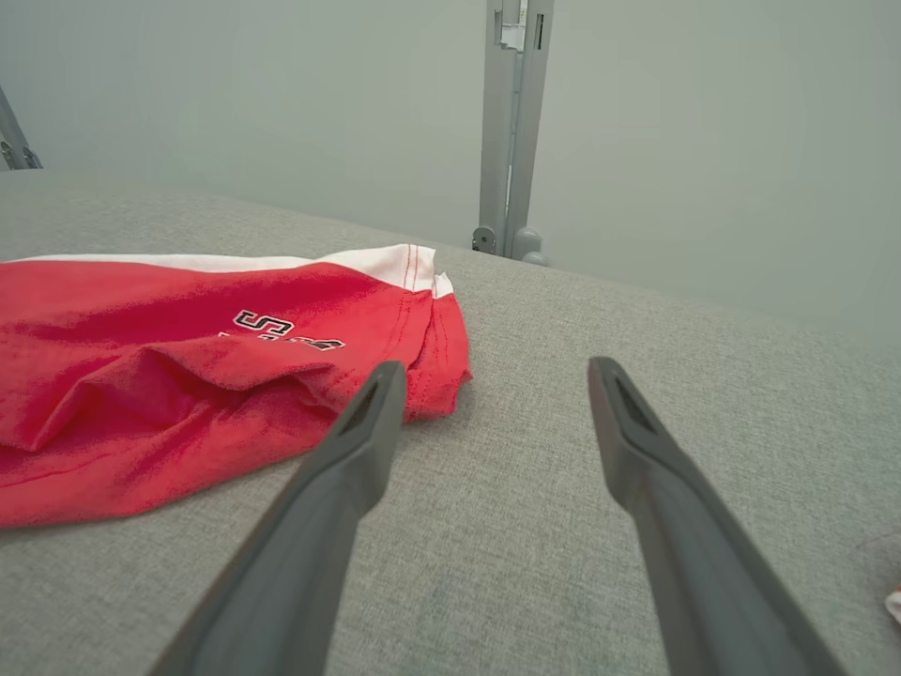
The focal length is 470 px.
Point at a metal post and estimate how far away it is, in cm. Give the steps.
Position in the image: (513, 123)
Endpoints: (482, 127), (538, 130)
Apparent size = sqrt((538 - 482)^2 + (130 - 127)^2) = 56 px
True size: about 7.2 cm
Depth = focal length * true size / apparent size = 470 * 7.2 / 56 = 60.4 cm
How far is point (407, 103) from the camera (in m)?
0.624
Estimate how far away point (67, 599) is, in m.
0.149
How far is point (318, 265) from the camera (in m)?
0.255
